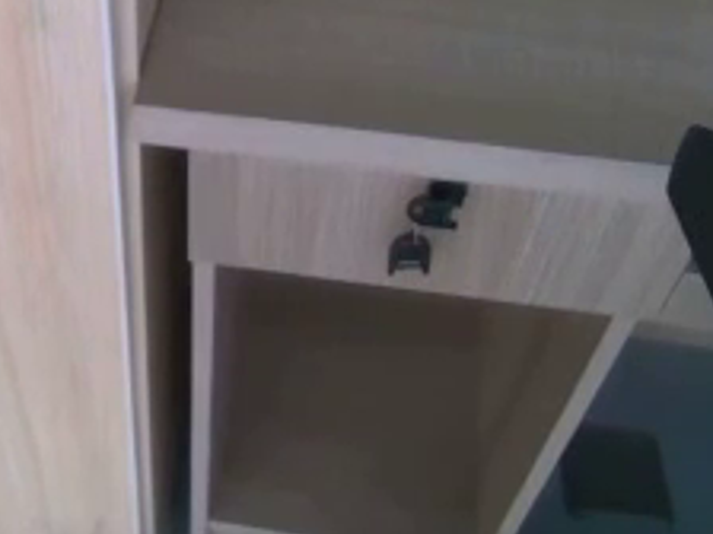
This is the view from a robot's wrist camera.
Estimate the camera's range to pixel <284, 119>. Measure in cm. approximately 56.2 cm
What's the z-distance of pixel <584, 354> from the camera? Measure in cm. approximately 78.3 cm
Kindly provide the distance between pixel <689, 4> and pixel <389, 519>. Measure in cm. approximately 60.6 cm
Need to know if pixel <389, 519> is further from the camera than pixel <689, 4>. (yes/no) yes
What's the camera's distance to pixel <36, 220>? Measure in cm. approximately 62.4 cm
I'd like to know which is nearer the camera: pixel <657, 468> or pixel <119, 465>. pixel <119, 465>
